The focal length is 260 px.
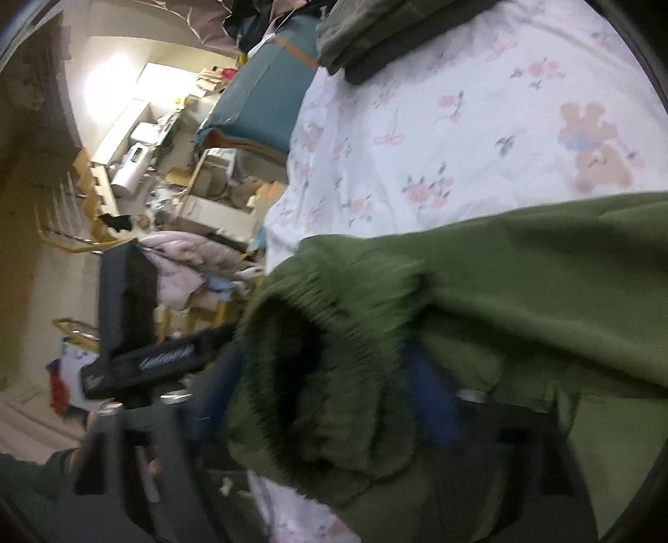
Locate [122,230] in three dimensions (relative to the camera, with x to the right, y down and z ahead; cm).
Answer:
(-169.2, -39.5, 164.7)

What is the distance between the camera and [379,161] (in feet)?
0.84

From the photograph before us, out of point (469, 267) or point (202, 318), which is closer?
point (469, 267)

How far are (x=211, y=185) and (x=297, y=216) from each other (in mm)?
2638

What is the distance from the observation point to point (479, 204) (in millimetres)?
147

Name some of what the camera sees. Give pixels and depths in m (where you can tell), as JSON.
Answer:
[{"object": "teal cushion", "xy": [259, 105], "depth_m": 0.458}, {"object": "pants", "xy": [543, 292], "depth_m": 0.081}, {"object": "ribbed cuff", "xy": [317, 367]}]

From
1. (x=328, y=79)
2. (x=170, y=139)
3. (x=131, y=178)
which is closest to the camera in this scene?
(x=328, y=79)

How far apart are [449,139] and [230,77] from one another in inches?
49.96

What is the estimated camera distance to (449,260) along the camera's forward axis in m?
0.13

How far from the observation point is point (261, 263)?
2103 mm

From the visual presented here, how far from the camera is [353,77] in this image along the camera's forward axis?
1.058 ft

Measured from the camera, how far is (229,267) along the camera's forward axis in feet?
4.99

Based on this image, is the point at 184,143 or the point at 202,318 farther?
the point at 184,143

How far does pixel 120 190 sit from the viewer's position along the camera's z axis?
6.579 feet

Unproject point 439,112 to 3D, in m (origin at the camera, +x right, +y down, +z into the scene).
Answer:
(0.112, -0.160, 0.192)

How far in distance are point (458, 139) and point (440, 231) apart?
103 millimetres

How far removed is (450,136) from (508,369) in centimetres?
18.8

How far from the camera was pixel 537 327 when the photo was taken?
0.254 ft
